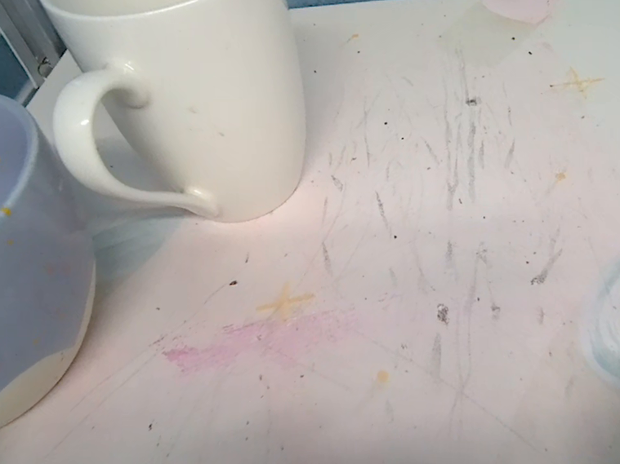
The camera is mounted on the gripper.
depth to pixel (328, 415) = 19.6 centimeters
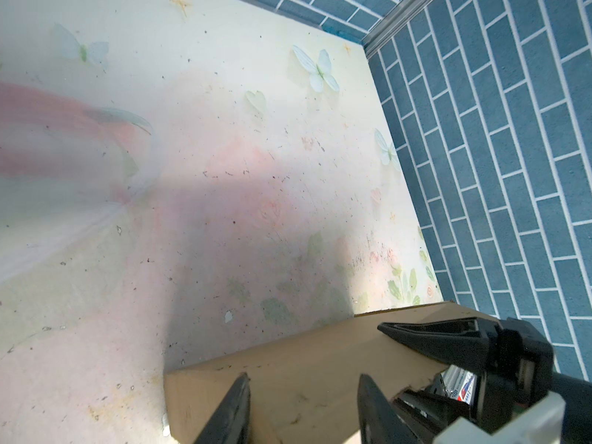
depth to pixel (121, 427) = 20.4 centimeters
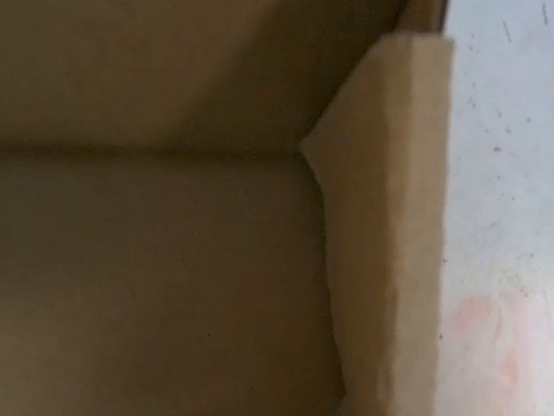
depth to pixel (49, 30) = 7.9 centimeters
